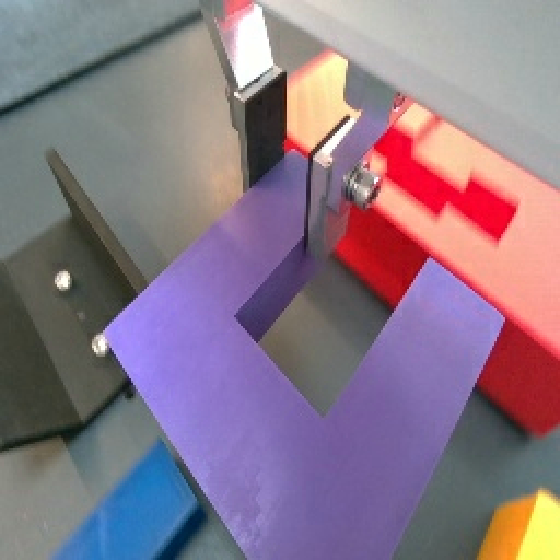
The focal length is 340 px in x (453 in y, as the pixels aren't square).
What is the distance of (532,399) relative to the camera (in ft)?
0.589

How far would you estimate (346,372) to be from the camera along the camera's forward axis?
21.1 cm

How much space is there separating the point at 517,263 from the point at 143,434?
0.715 ft

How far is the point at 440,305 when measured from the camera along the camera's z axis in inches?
4.98

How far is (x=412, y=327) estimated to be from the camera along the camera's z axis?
12.2 centimetres

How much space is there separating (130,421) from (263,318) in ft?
0.341

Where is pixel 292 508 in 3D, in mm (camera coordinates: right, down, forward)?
(5, 49, 96)

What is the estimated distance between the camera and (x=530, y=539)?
0.457 ft

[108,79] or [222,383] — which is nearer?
[222,383]

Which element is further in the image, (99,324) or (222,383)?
(99,324)

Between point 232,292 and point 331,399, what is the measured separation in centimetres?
10.1

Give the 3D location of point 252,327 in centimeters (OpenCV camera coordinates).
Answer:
(-0.9, 1.5, 14.2)

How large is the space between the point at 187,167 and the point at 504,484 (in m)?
0.277

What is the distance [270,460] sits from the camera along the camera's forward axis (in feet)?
0.337

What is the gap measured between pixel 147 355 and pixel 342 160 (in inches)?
3.33

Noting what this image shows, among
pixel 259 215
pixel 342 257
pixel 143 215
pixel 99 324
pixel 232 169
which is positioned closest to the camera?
pixel 259 215

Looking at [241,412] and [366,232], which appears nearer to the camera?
[241,412]

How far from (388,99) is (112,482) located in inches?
7.40

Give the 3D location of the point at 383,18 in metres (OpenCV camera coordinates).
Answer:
(0.022, -0.039, 0.067)

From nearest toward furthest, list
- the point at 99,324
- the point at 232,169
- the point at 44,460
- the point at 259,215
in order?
the point at 259,215, the point at 44,460, the point at 99,324, the point at 232,169

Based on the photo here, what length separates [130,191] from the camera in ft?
0.918

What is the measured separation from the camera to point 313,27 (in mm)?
78

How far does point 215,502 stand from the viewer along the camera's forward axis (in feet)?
0.325
